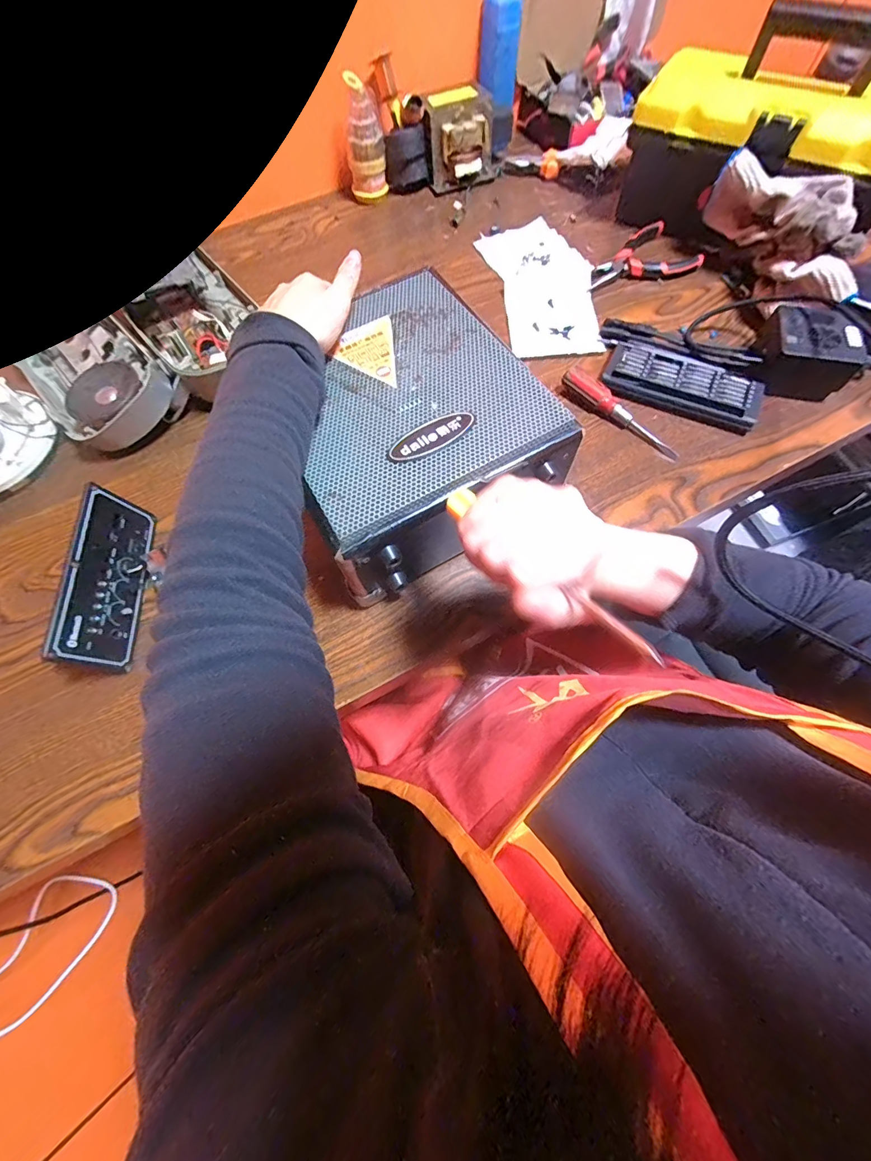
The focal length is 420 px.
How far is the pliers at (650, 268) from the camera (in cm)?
52.9
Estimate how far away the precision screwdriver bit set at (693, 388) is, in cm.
44.7
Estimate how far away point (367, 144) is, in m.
0.536
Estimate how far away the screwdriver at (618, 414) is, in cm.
43.3
